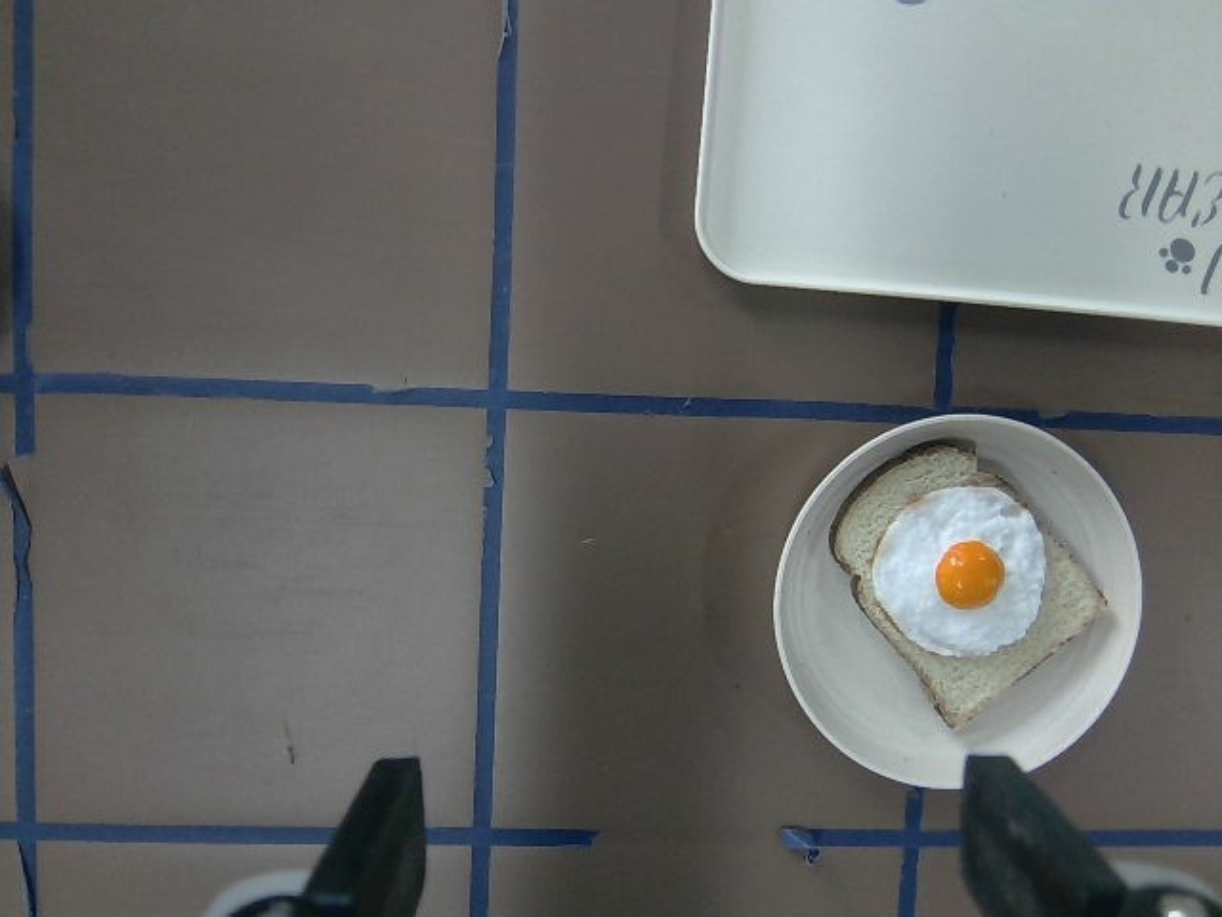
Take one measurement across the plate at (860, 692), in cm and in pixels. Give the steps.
Actual size ≈ 19.9 cm
Edge pixels: (777, 644), (1136, 554)
Size in the image = √((1136 - 777)² + (644 - 554)²) = 370 px
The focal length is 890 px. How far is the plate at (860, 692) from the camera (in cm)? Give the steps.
Distance = focal length · actual size / size in the image = 890 · 19.9 / 370 = 47.9 cm
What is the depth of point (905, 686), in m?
0.489
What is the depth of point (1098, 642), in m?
0.483
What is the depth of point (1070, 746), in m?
0.503
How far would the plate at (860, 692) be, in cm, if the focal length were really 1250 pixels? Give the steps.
Distance = focal length · actual size / size in the image = 1250 · 19.9 / 370 = 67.2 cm
